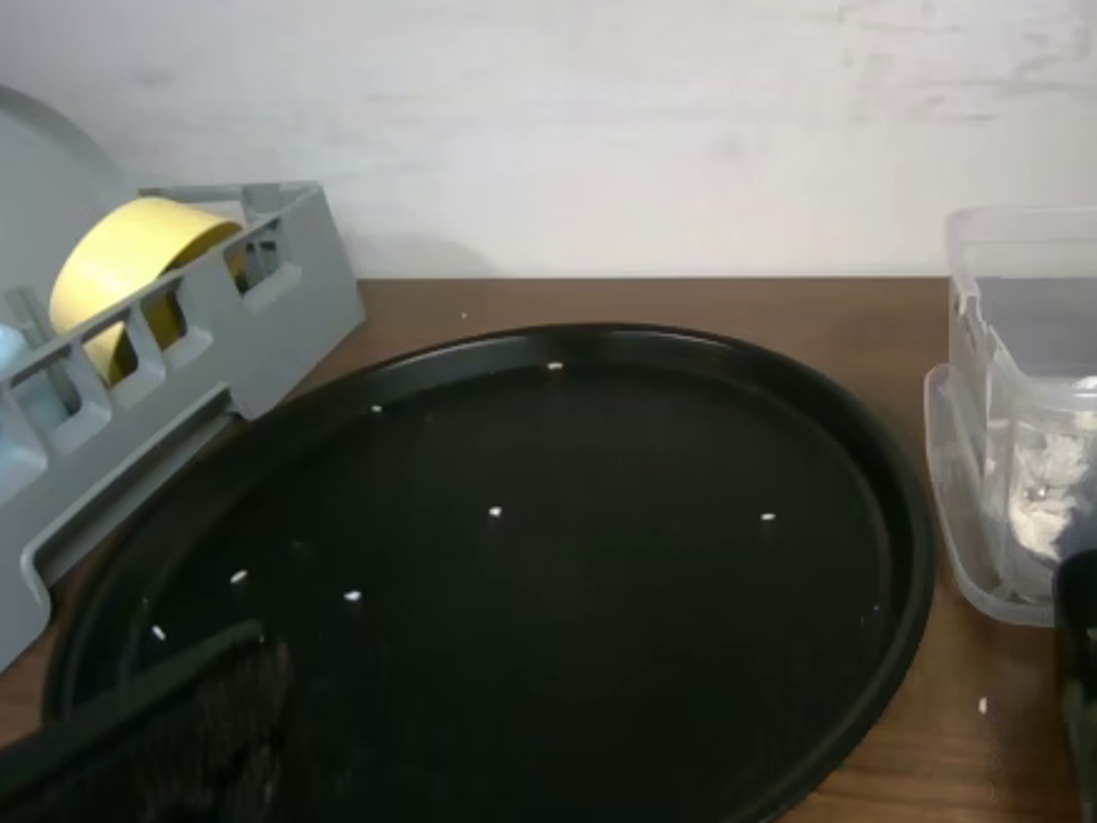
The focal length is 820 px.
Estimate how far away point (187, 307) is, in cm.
44.4
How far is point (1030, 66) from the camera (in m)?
0.528
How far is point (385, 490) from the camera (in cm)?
41.8
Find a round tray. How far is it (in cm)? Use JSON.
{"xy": [568, 535], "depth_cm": 37.6}
